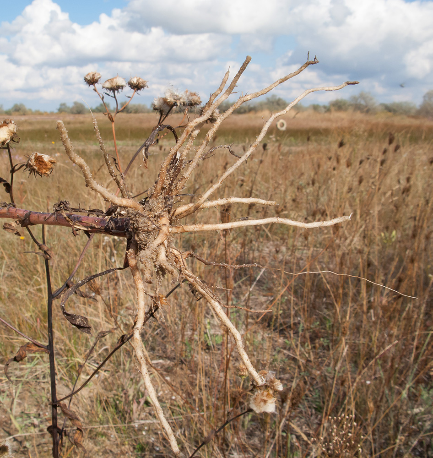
Prompt: how far away is the dried flower bud at pixel (40, 164) from the camera in this shot
Give it in centimeters. No need to be exact. Don't use digits.
Response: Twenty-nine centimetres

Prompt: How far does the camera sit from the surface at (181, 160) (centimeters)? No need to be exact. Don't use digits.
Response: Thirty-three centimetres

Prompt: Tell me how far into the scene the surface at (178, 272) sits, measured from the camera. Give it in centimeters. No need to be exact. Don't use digits.
Response: Thirty-three centimetres

Prompt: Work out how far the dried leaf at pixel (78, 318) is from the camera's viewpoint. Give it in centimeters. No need to be exact. Don't use digits.
Response: Thirty centimetres

Prompt: I want to know how far the surface at (178, 156) is from the camera. Give it in centimeters. No need to be exact. Don't use digits.
Response: Thirty-three centimetres

Prompt: Estimate the camera's range to the surface at (151, 241). Give it in centimeters. No need to be exact. Don't use digits.
Response: Thirty-two centimetres

